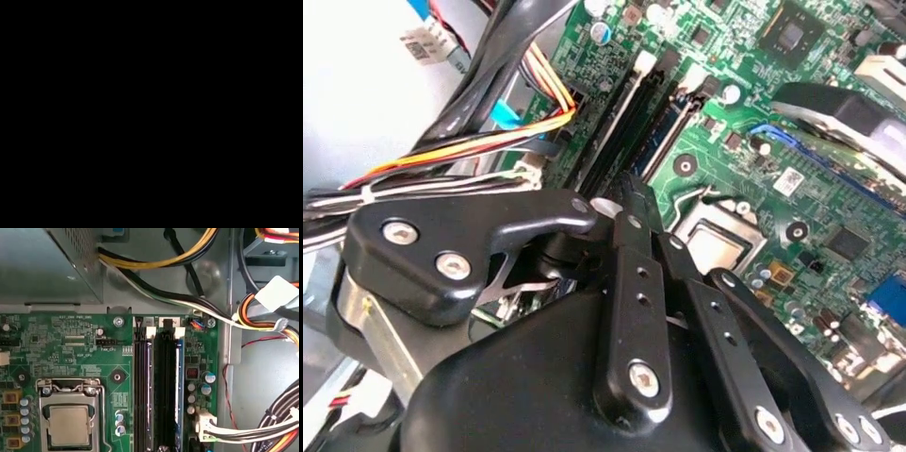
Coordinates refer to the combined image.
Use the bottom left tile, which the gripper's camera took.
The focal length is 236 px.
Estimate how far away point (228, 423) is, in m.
0.208
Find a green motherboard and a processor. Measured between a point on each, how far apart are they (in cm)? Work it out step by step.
Green motherboard: at (63, 350), depth ≈ 18.5 cm
Processor: at (68, 426), depth ≈ 18.5 cm
Offset in the image plane ≈ 6.0 cm
Depth offset = 18.5 - 18.5 = 0.0 cm
Distance = √(offset in the image plane² + depth offset²) = √(6.0² + 0.0²) = 6.0 cm
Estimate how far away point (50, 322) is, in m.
0.183
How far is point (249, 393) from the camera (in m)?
0.210
